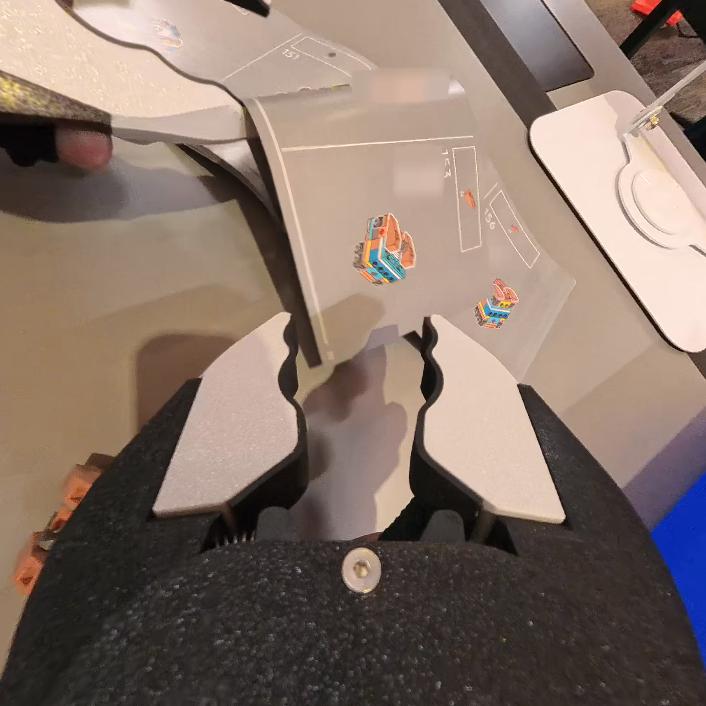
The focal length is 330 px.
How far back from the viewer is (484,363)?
99mm

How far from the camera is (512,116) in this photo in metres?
0.263

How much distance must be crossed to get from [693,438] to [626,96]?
31.8 centimetres

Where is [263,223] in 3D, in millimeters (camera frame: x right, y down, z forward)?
(-52, -76, 192)

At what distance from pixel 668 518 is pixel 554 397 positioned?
101 millimetres

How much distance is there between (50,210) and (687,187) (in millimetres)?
482

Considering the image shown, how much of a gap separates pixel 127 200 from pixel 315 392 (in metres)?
0.143

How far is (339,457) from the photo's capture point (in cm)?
17.4

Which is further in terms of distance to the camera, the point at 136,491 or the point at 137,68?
the point at 137,68

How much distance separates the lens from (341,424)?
7.01 inches

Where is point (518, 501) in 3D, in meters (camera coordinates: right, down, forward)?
(0.032, 0.028, 0.064)

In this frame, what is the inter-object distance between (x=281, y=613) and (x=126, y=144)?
0.234 meters

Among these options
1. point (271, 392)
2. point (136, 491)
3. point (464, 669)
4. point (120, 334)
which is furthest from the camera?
point (120, 334)

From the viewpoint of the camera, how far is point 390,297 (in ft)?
0.572

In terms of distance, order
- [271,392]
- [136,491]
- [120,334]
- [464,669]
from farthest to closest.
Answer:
[120,334], [271,392], [136,491], [464,669]

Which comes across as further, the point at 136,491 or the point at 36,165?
the point at 36,165

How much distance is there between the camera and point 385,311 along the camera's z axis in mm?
173

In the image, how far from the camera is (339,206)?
5.85 inches

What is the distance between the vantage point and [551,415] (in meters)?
0.083

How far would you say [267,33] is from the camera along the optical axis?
0.698ft

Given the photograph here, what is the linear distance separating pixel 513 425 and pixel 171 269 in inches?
6.88

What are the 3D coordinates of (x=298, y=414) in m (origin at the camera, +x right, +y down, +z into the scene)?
(-0.013, 0.015, 0.082)

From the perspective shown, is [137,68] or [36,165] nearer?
[137,68]
